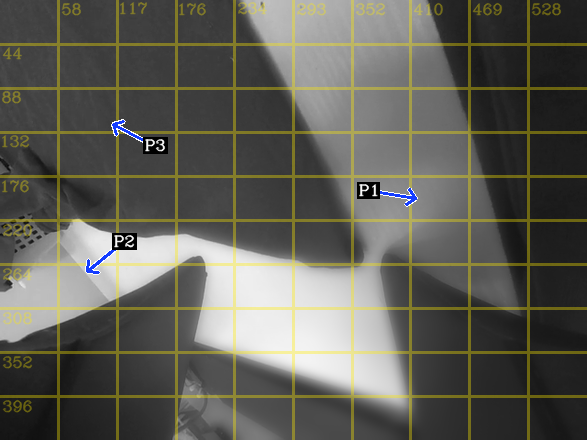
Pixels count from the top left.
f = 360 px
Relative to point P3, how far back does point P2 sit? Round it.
Point P2 sits 54 centimeters further back.

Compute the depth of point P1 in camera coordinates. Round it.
Close to 12 centimeters.

